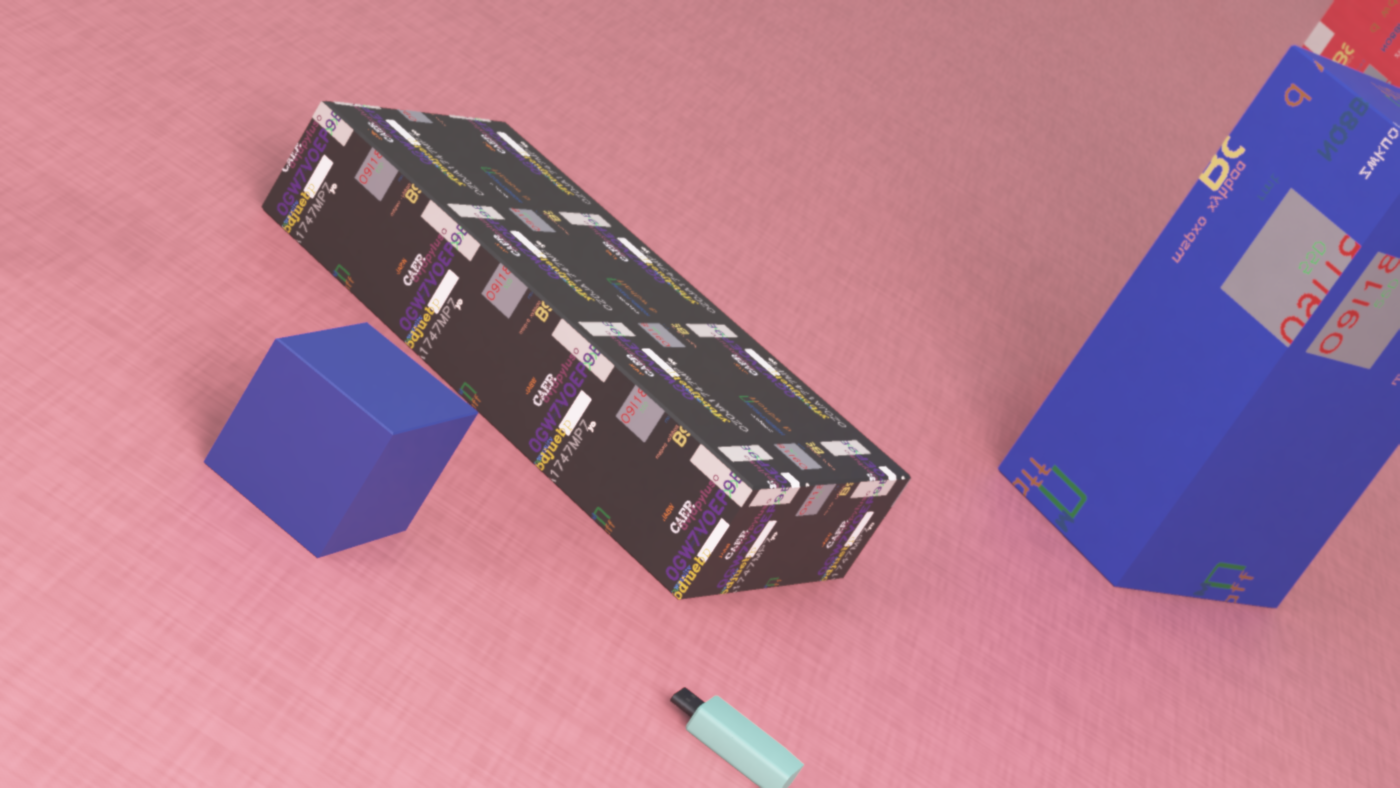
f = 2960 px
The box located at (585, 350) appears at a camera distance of 76.5 cm.
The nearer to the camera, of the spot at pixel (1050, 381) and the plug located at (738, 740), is the plug located at (738, 740).
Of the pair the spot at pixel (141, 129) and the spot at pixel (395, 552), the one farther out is the spot at pixel (141, 129).
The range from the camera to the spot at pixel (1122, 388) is 95.3 cm.
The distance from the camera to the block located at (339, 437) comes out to 65.7 cm.
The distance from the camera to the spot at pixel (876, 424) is 95.4 cm.
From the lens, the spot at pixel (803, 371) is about 95.9 cm away.
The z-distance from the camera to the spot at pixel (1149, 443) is 94.3 cm.
